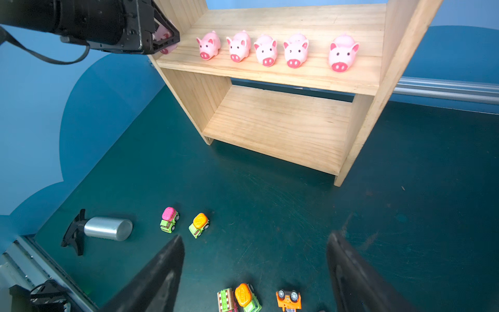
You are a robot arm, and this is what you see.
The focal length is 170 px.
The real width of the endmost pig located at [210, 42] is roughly 3.8 centimeters.
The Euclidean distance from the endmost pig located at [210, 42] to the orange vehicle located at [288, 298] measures 43.3 centimeters.
